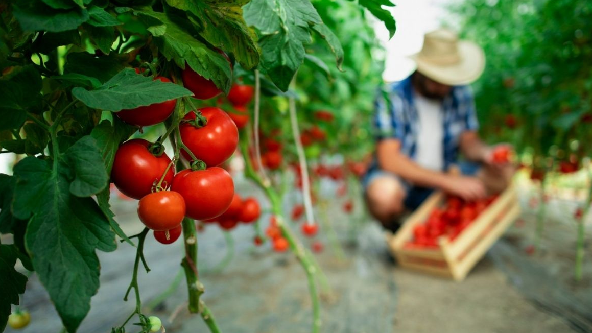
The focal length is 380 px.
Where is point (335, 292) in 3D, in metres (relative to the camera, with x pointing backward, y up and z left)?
(-1.61, -0.54, -0.17)

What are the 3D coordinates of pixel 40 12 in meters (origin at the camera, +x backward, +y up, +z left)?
(-0.36, 0.15, 0.25)

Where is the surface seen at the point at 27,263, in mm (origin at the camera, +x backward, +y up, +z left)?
(-458, -119, 329)

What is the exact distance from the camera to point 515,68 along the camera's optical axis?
2.22 m

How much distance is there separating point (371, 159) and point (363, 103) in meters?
0.78

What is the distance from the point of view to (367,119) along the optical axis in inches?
111

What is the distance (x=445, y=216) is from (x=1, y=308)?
2.02 m

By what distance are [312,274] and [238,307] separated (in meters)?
0.49

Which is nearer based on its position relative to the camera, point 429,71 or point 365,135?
point 429,71

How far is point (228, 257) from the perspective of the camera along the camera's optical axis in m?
1.96

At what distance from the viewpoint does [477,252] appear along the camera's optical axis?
176 centimetres

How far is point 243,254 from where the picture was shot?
7.21ft

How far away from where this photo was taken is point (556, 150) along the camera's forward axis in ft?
6.85

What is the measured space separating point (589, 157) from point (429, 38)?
1068 mm

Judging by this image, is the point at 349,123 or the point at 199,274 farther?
the point at 349,123

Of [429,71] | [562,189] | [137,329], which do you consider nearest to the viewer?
[137,329]

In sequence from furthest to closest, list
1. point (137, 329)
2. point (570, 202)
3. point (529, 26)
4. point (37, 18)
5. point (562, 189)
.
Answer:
point (562, 189) > point (570, 202) > point (529, 26) > point (137, 329) > point (37, 18)

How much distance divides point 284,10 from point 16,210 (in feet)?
1.03

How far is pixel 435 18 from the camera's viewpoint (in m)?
3.60

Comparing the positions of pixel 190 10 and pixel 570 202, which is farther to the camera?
pixel 570 202

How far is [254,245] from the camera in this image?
2.36m

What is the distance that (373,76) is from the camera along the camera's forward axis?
1.84 metres

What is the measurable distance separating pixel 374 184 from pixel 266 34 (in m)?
1.92
